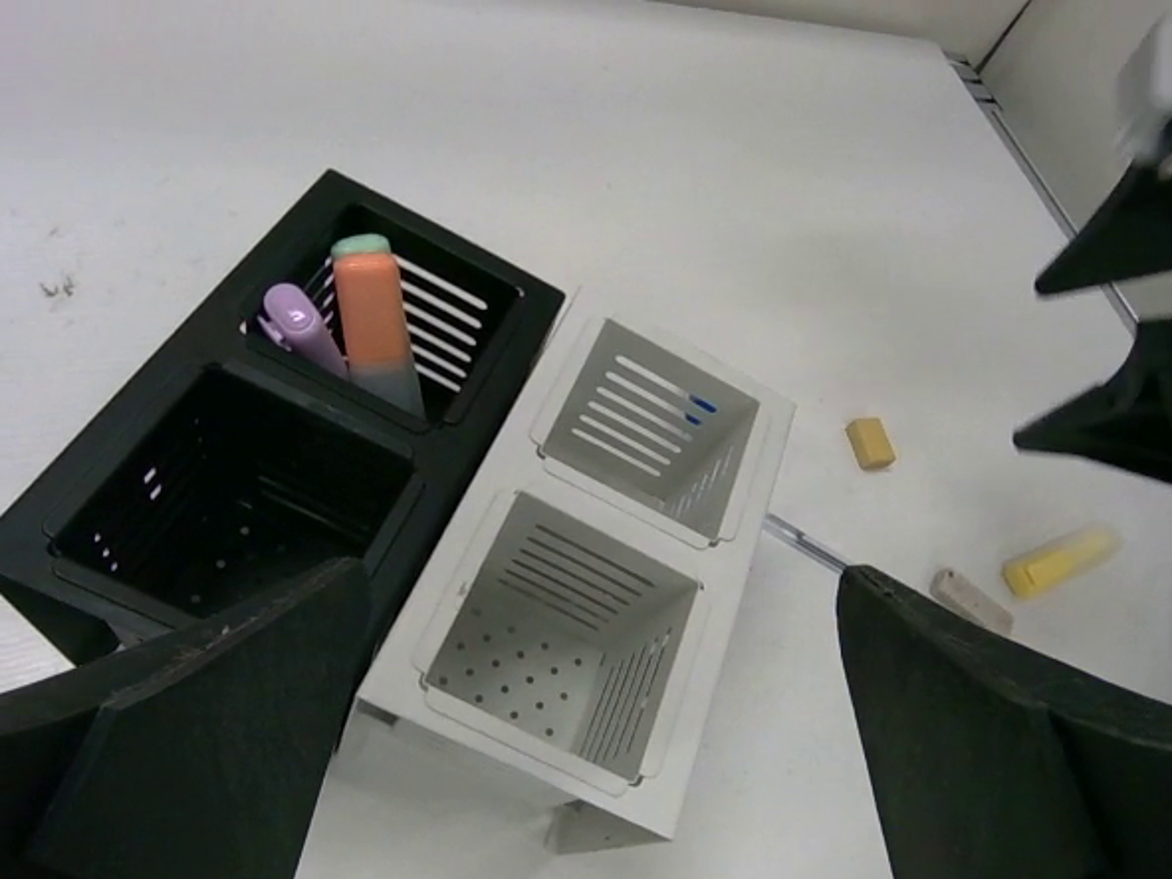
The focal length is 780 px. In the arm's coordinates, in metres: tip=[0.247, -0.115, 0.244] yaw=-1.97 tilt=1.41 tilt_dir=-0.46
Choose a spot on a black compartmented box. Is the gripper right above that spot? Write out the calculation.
Black compartmented box: at (240, 467)
Where the gripper would land: (436, 759)
Error right in the picture: about -0.094 m
Error up in the picture: about 0.099 m
Picture right, in the arm's axes = (cos(yaw), sin(yaw)) = (cos(-1.97), sin(-1.97)) = (-0.389, -0.921)
Picture up, in the arm's axes = (-sin(yaw), cos(yaw)) = (0.921, -0.389)
Move = error right * picture right + error up * picture up = -0.094 * (-0.389, -0.921) + 0.099 * (0.921, -0.389) = (0.128, 0.048) m
Target = tip + move = (0.247, -0.115) + (0.128, 0.048) = (0.375, -0.067) m
Length of the move = sqrt(0.128^2 + 0.048^2) = 0.137 m
Lined up (within 0.02 m)? 0.137 >= 0.02, so no
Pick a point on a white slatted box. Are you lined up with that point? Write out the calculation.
White slatted box: at (558, 643)
Where the gripper would land: (436, 759)
Error right in the picture: about 0.050 m
Error up in the picture: about 0.056 m
Picture right, in the arm's axes = (cos(yaw), sin(yaw)) = (cos(-1.97), sin(-1.97)) = (-0.389, -0.921)
Picture up, in the arm's axes = (-sin(yaw), cos(yaw)) = (0.921, -0.389)
Move = error right * picture right + error up * picture up = 0.050 * (-0.389, -0.921) + 0.056 * (0.921, -0.389) = (0.032, -0.068) m
Target = tip + move = (0.247, -0.115) + (0.032, -0.068) = (0.279, -0.183) m
Length of the move = sqrt(0.032^2 + (-0.068)^2) = 0.075 m
Lined up (within 0.02 m)? 0.075 >= 0.02, so no
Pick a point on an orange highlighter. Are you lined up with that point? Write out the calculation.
Orange highlighter: at (367, 278)
Where the gripper would land: (436, 759)
Error right in the picture: about -0.059 m
Error up in the picture: about 0.149 m
Picture right, in the arm's axes = (cos(yaw), sin(yaw)) = (cos(-1.97), sin(-1.97)) = (-0.389, -0.921)
Picture up, in the arm's axes = (-sin(yaw), cos(yaw)) = (0.921, -0.389)
Move = error right * picture right + error up * picture up = -0.059 * (-0.389, -0.921) + 0.149 * (0.921, -0.389) = (0.160, -0.004) m
Target = tip + move = (0.247, -0.115) + (0.160, -0.004) = (0.407, -0.119) m
Length of the move = sqrt(0.160^2 + (-0.004)^2) = 0.160 m
Lined up (within 0.02 m)? 0.160 >= 0.02, so no
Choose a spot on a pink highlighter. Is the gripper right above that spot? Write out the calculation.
Pink highlighter: at (292, 322)
Where the gripper would land: (436, 759)
Error right in the picture: about -0.079 m
Error up in the picture: about 0.117 m
Picture right, in the arm's axes = (cos(yaw), sin(yaw)) = (cos(-1.97), sin(-1.97)) = (-0.389, -0.921)
Picture up, in the arm's axes = (-sin(yaw), cos(yaw)) = (0.921, -0.389)
Move = error right * picture right + error up * picture up = -0.079 * (-0.389, -0.921) + 0.117 * (0.921, -0.389) = (0.138, 0.027) m
Target = tip + move = (0.247, -0.115) + (0.138, 0.027) = (0.385, -0.088) m
Length of the move = sqrt(0.138^2 + 0.027^2) = 0.141 m
Lined up (within 0.02 m)? 0.141 >= 0.02, so no
